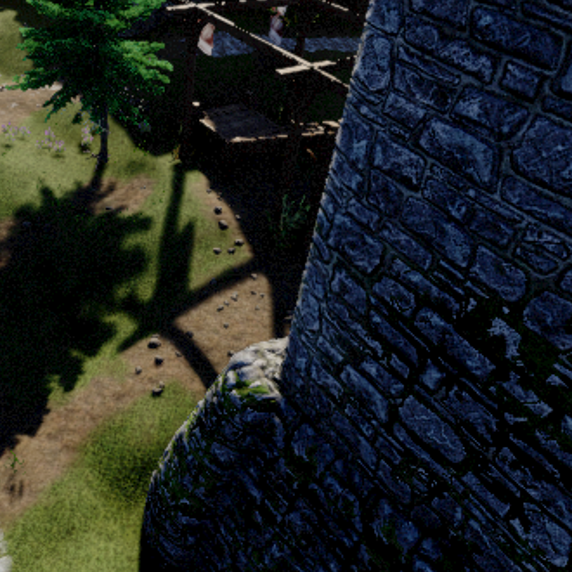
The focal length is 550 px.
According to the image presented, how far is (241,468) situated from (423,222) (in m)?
5.92

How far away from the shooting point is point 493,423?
625 centimetres

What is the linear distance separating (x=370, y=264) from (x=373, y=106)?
1877 mm

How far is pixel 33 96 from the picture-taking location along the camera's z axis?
2654 cm

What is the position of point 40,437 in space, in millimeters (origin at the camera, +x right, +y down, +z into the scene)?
(-5946, 3546, 13736)

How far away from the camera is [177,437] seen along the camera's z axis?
36.6 feet

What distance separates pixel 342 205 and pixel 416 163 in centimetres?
125

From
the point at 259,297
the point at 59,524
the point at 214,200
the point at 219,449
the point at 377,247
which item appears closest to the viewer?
the point at 377,247

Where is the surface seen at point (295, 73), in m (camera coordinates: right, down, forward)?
(0.27, -6.12, 15.19)

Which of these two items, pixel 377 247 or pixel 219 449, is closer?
pixel 377 247

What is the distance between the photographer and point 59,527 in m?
12.4

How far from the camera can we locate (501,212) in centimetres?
517

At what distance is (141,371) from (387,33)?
12.2 metres

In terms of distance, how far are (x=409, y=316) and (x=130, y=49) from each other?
610 inches

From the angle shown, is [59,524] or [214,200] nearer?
[59,524]

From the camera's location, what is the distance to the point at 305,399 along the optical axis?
881cm

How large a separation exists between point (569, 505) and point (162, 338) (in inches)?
481

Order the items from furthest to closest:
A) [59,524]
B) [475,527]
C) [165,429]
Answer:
[165,429] → [59,524] → [475,527]

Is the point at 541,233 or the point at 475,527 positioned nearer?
the point at 541,233

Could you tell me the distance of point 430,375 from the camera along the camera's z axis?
21.8 ft

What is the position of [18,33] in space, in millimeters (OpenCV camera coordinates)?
(-16803, -15731, 31228)

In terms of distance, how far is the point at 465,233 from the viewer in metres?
5.55

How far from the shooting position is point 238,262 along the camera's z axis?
62.6 ft
